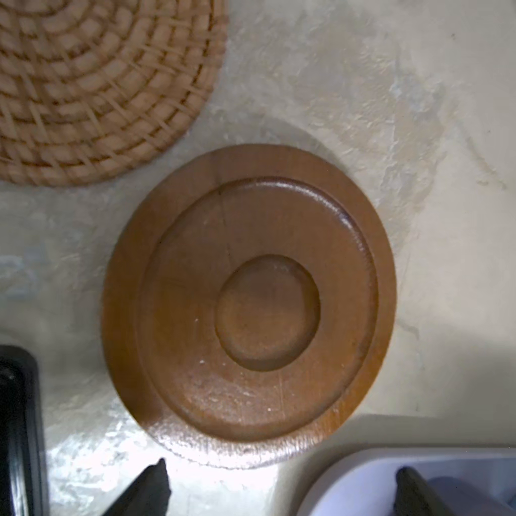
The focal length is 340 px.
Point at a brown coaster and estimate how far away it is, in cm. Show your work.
Pixel: (250, 287)
Edge pixels: (248, 145), (248, 466)
Size in the image = 466 - 145 = 321 px
Real size ≈ 10.9 cm
Depth = focal length · real size / size in the image = 340 · 10.9 / 321 = 11.5 cm
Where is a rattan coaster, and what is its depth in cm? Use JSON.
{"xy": [37, 91], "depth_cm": 9.2}
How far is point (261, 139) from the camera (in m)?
0.12
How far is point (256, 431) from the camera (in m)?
0.13
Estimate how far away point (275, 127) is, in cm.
12.1
